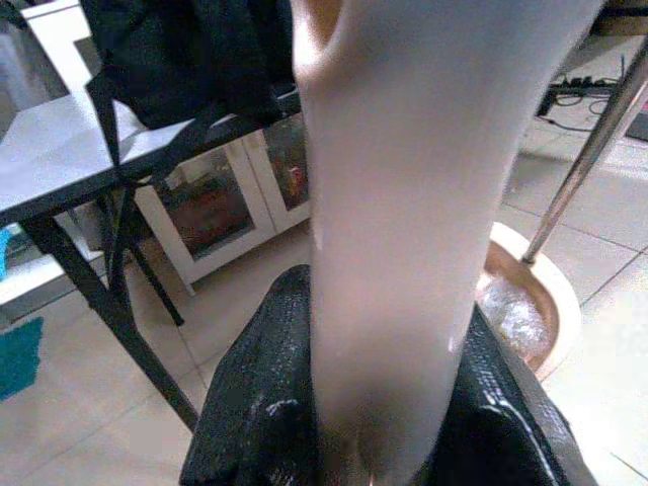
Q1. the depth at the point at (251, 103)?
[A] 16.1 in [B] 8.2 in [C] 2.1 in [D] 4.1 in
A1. A

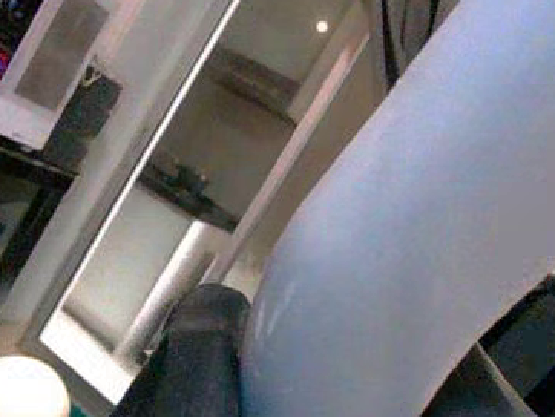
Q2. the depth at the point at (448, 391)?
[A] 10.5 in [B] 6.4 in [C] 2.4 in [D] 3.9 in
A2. C

